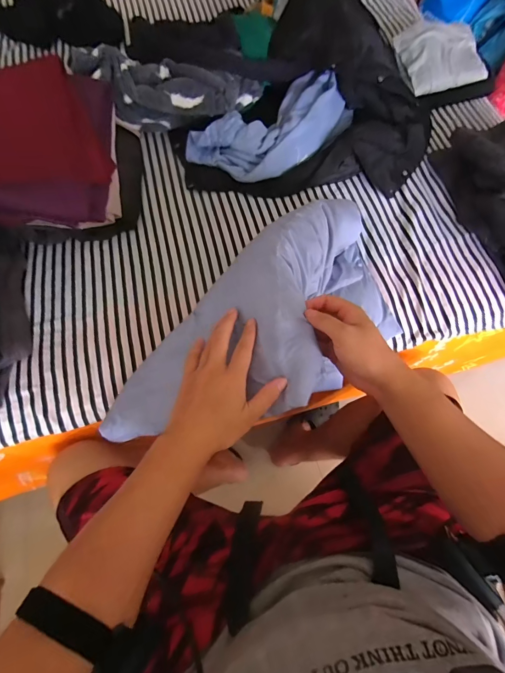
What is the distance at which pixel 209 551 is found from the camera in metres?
0.413

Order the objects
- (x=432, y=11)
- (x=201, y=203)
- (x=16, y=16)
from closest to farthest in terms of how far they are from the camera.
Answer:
(x=201, y=203)
(x=16, y=16)
(x=432, y=11)

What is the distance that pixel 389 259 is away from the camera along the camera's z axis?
0.700 m

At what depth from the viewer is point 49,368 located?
0.587 m

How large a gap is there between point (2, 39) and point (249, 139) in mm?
829

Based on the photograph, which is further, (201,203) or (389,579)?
(201,203)

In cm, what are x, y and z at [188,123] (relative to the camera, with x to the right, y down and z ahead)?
(-15.3, -50.8, 79.6)

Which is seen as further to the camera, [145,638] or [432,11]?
[432,11]

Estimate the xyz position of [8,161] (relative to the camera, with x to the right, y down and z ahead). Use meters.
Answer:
(-0.423, -0.304, 0.579)

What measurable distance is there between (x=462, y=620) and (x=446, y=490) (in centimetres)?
13.4

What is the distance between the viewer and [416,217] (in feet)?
2.395

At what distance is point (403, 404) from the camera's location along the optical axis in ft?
1.159

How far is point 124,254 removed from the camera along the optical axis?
2.286 ft

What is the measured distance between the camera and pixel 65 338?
61.1 cm

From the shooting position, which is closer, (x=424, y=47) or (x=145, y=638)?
(x=145, y=638)

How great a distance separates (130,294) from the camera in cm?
65.8

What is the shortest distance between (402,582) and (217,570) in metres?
0.209

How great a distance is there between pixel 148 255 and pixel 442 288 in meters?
0.599

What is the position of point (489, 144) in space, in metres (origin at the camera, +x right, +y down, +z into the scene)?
(0.478, -0.388, 0.676)

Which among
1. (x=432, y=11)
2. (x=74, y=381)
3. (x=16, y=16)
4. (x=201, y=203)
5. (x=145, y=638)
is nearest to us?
(x=145, y=638)

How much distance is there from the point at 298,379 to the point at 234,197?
1.728 ft

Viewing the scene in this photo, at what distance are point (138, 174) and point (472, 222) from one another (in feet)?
2.464

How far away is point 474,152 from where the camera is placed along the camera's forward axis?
2.297ft
